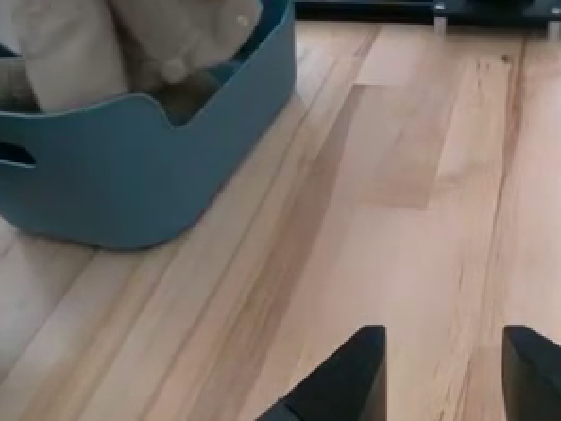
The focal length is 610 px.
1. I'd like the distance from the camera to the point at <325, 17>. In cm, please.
64.2 cm
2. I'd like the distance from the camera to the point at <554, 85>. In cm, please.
48.4 cm
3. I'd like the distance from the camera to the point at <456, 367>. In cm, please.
30.6 cm
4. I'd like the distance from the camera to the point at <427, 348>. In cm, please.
31.9 cm
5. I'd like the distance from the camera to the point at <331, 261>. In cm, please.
38.2 cm
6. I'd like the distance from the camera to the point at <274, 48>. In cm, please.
49.3 cm
